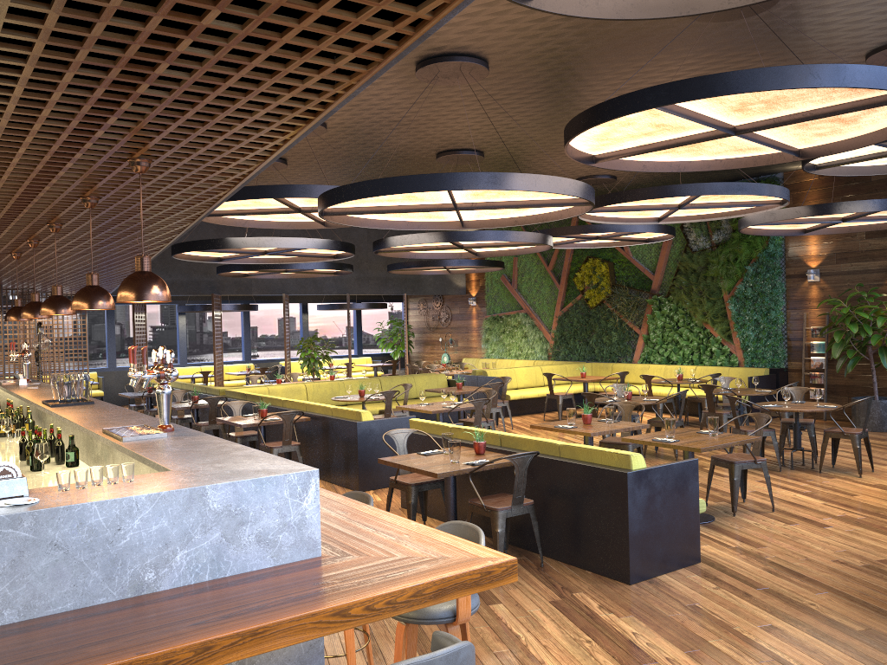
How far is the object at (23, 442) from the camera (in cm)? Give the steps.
Endpoints: (23, 427), (22, 461)
Actual size: about 25.4 cm
Size in pixels = sqrt((23 - 22)^2 + (461 - 427)^2) = 34 px
Focal length: about 770 px
Depth = focal length * actual size / size in pixels = 770 * 25.4 / 34 = 575.2 cm
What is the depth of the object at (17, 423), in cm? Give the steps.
Endpoints: (16, 409), (18, 436)
Actual size: about 25.2 cm
Size in pixels = sqrt((18 - 16)^2 + (436 - 409)^2) = 27 px
Depth = focal length * actual size / size in pixels = 770 * 25.2 / 27 = 718.7 cm
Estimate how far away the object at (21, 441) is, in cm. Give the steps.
Endpoints: (20, 428), (20, 459)
Actual size: about 24.6 cm
Size in pixels = 459 - 428 = 31 px
Depth = focal length * actual size / size in pixels = 770 * 24.6 / 31 = 611.0 cm
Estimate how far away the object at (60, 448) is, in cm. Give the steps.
Endpoints: (59, 427), (60, 464)
Actual size: about 27.4 cm
Size in pixels = sqrt((60 - 59)^2 + (464 - 427)^2) = 37 px
Depth = focal length * actual size / size in pixels = 770 * 27.4 / 37 = 570.2 cm
